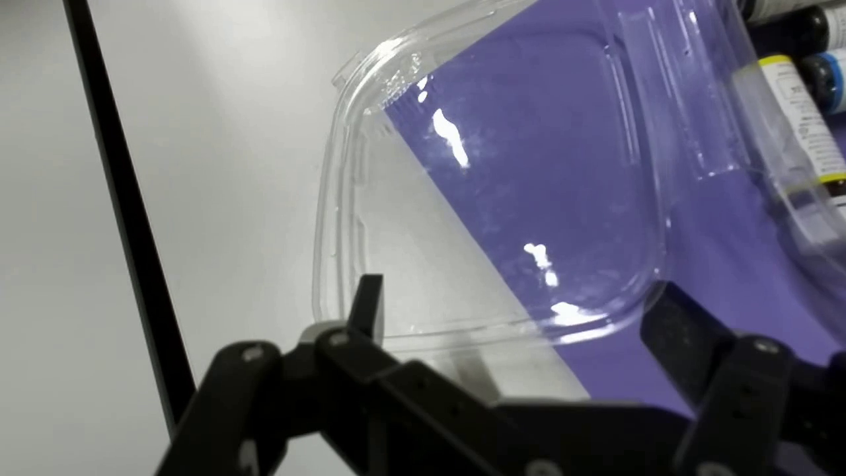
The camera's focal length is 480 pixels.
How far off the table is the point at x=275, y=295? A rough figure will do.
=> Its height is 0 in.
